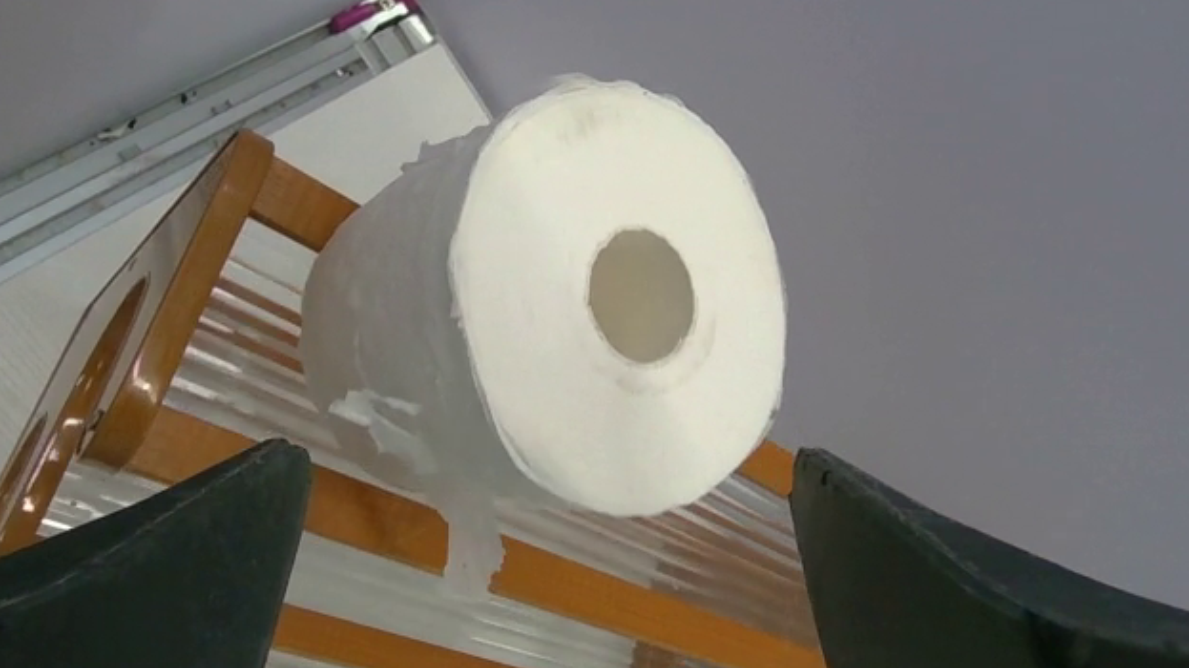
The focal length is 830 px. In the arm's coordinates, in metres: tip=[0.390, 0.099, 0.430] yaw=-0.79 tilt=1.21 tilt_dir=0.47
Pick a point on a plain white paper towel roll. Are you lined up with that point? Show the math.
Plain white paper towel roll: pixel (546, 298)
Where the gripper would land if lowered vertically: (452, 472)
Offset right in the picture ≈ 0.021 m
Offset up in the picture ≈ 0.041 m
Picture right, in the arm's axes = (cos(yaw), sin(yaw)) = (cos(-0.79), sin(-0.79)) = (0.704, -0.710)
Picture up, in the arm's axes = (-sin(yaw), cos(yaw)) = (0.710, 0.704)
Move = offset right × picture right + offset up × picture up = 0.021 × (0.704, -0.710) + 0.041 × (0.710, 0.704) = (0.044, 0.014) m
Target = tip + move = (0.390, 0.099) + (0.044, 0.014) = (0.434, 0.113) m
Length of the move = √(0.044² + 0.014²) = 0.046 m
Lined up (within 0.02 m)? 0.046 ≥ 0.02, so no
